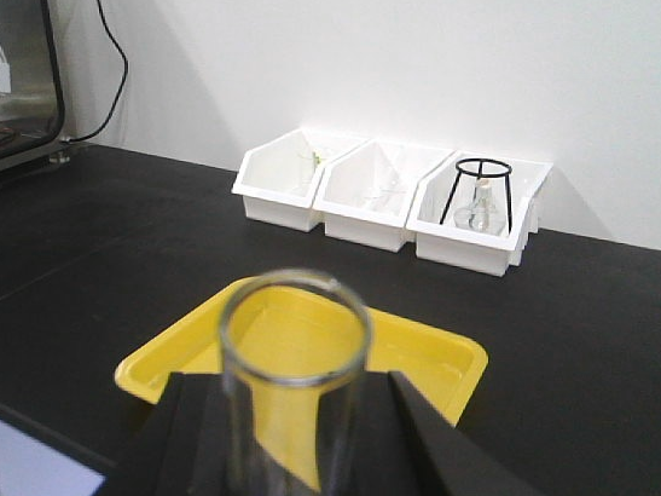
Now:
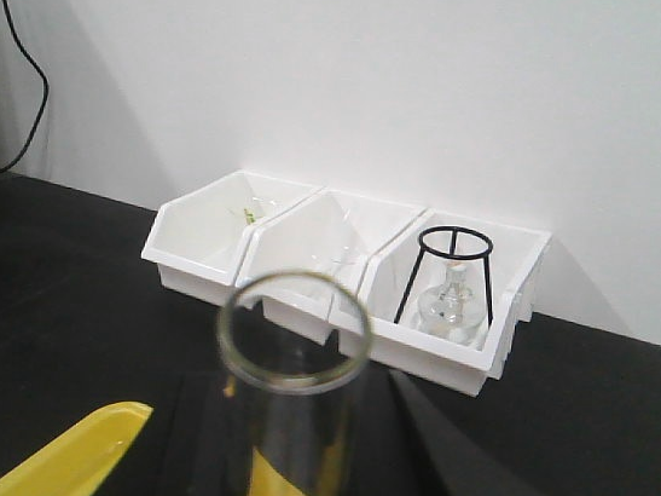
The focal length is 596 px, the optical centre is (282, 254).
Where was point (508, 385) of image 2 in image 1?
[524, 269]
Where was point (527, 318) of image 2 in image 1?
[535, 230]
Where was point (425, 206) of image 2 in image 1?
[454, 148]
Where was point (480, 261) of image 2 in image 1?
[502, 180]
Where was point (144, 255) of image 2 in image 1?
[235, 191]
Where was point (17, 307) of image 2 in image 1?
[137, 232]
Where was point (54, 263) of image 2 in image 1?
[153, 204]
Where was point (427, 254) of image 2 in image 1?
[463, 175]
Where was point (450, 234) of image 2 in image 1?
[477, 163]
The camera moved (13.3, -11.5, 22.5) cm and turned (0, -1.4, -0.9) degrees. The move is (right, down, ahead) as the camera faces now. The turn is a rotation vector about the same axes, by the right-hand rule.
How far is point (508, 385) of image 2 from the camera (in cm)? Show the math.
In image 1: (524, 269)
Lens distortion: small
Without the rotation = (524, 269) rotated by (0, 1.4, 0.9) degrees = (541, 273)
Disparity in y = 273 - 385 = -112 px
Pixels from centre = 273 - 254 = 19 px
Depth = (focal length · move down - pixels from centre · move ahead) / disparity = (596 · (-11.5) - 19 · 22.5) / (-112) = (-6854 - 427.5) / (-112) = -7281.5 / (-112) = 65.0 cm
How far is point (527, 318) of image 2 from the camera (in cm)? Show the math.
In image 1: (535, 230)
Lens distortion: small
Without the rotation = (535, 230) rotated by (0, 1.4, 0.9) degrees = (553, 234)
Disparity in y = 234 - 318 = -84 px
Pixels from centre = 234 - 254 = -20 px
Depth = (focal length · move down - pixels from centre · move ahead) / disparity = (596 · (-11.5) - (-20) · 22.5) / (-84) = (-6854 - (-450)) / (-84) = -6404 / (-84) = 76.2 cm
